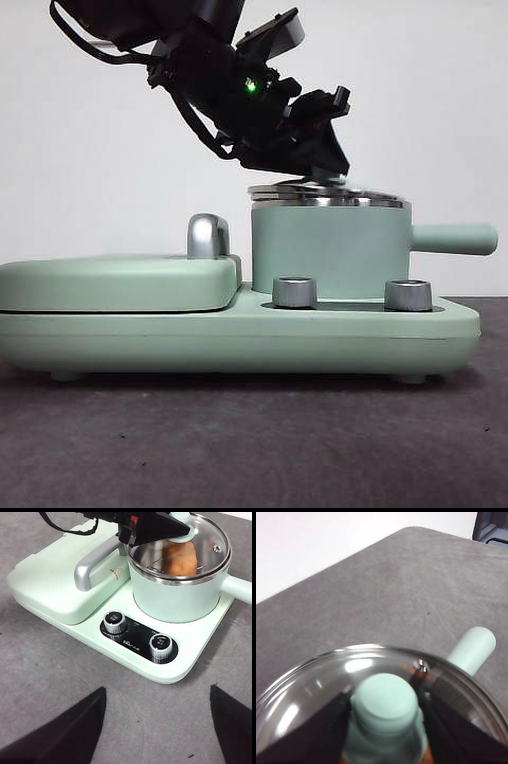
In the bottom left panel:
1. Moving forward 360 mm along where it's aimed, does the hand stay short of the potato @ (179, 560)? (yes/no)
No.
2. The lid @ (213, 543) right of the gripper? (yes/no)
Yes.
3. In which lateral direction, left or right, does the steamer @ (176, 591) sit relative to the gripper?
Right.
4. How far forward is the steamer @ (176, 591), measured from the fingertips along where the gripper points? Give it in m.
0.222 m.
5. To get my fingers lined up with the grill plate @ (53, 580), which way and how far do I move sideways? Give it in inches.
Left: 6.8 in.
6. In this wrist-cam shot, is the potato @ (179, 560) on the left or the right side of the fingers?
Right.
